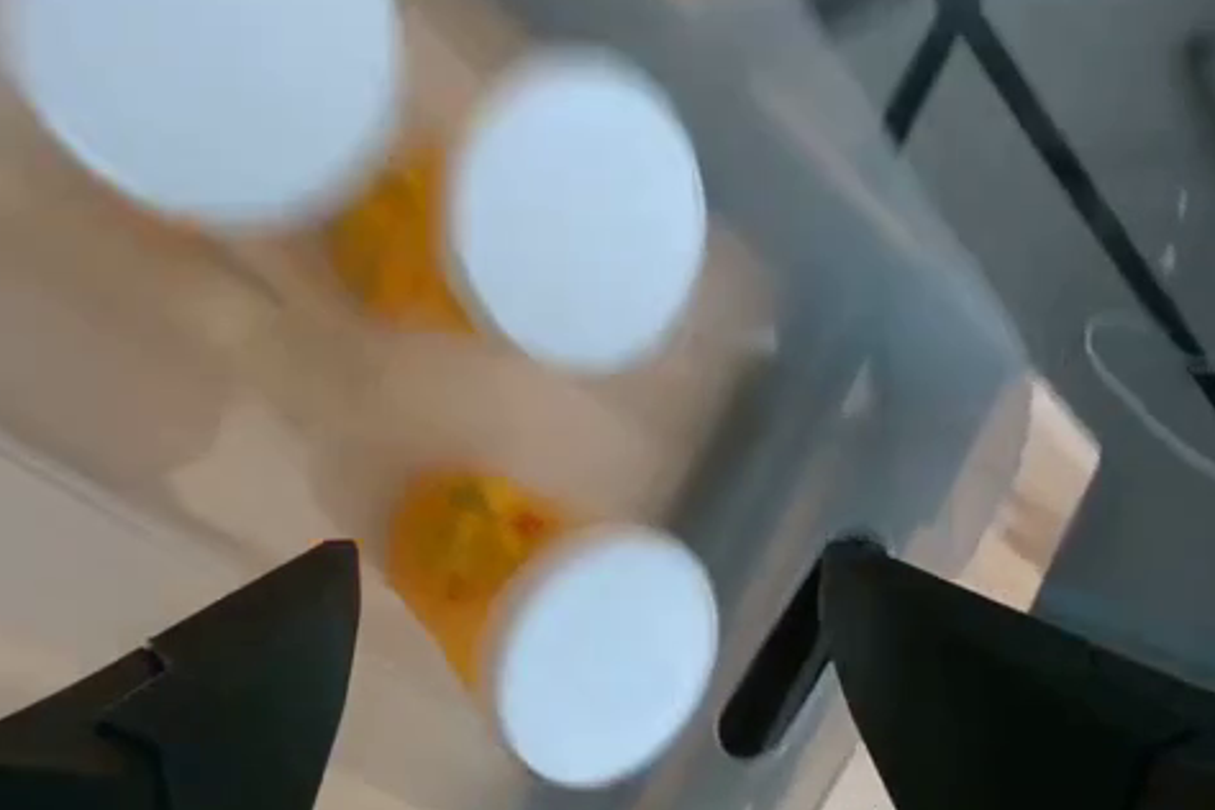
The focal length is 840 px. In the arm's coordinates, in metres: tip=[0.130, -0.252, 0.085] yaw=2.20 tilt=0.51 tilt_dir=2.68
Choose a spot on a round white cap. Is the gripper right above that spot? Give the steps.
Round white cap: at (606, 621)
Where the gripper would land: (388, 459)
Error right in the image ≈ 0.015 m
Error up in the image ≈ -0.017 m
Image right, in the arm's axes = (cos(yaw), sin(yaw)) = (cos(2.20), sin(2.20)) = (-0.589, 0.808)
Image up, in the arm's axes = (-sin(yaw), cos(yaw)) = (-0.808, -0.589)
Move = error right × image right + error up × image up = 0.015 × (-0.589, 0.808) + (-0.017) × (-0.808, -0.589) = (0.005, 0.022) m
Goal = tip + move = (0.130, -0.252) + (0.005, 0.022) = (0.135, -0.230) m
Distance to move = √(0.005² + 0.022²) = 0.023 m
Lined up (within 0.02 m)? 0.023 ≥ 0.02, so no
